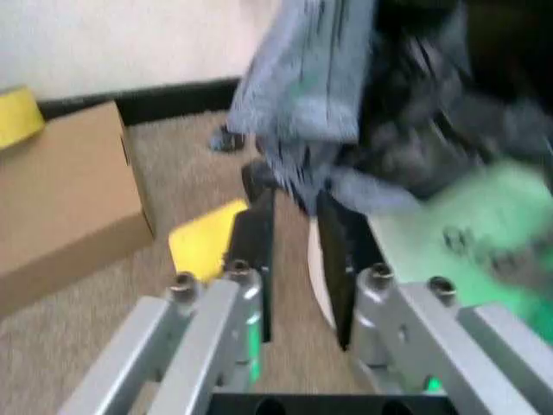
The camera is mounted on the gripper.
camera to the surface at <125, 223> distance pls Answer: Approx. 0.347 m
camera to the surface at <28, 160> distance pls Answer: Approx. 0.365 m
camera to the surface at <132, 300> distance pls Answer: Approx. 0.349 m
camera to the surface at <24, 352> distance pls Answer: Approx. 0.309 m
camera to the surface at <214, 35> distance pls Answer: Approx. 0.444 m
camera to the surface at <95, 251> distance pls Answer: Approx. 0.344 m
